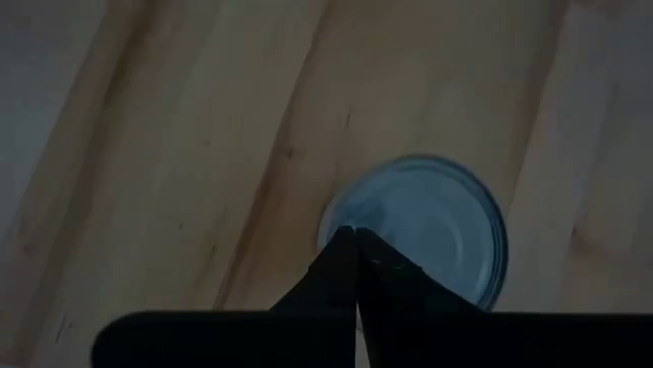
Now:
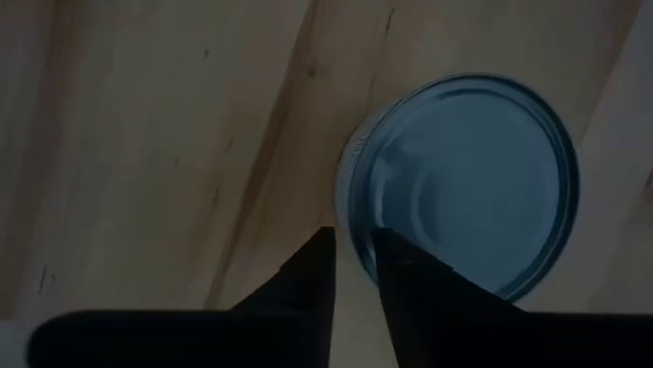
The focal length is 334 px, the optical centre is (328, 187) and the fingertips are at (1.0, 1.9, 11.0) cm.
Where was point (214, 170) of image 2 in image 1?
[211, 231]
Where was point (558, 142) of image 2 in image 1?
[489, 208]
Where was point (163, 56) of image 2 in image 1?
[175, 143]
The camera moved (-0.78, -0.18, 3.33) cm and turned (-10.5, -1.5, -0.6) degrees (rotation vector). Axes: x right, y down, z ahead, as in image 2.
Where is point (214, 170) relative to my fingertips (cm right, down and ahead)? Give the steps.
In image 1: (211, 231)
Lens distortion: small
With the camera's turn undone = (211, 231) rotated by (10.5, 1.5, 0.6) degrees = (221, 168)
Shift in x = 221 - 214 = 7 px, too small to triangulate
Depth: about 12.4 cm
Right of the camera = (x - centre x) * depth / focal length = (214 - 328) * 12.4 / 334 = -4.2 cm
Down from the camera = (y - centre y) * depth / focal length = (170 - 187) * 12.4 / 334 = -0.6 cm
From the fingertips = (right, down, depth) - fingertips = (-4.2, -0.6, 12.4) - (1.0, 1.9, 11.0) = (-5.2, -2.5, 1.4) cm
Is that point where the fingertips would close? no
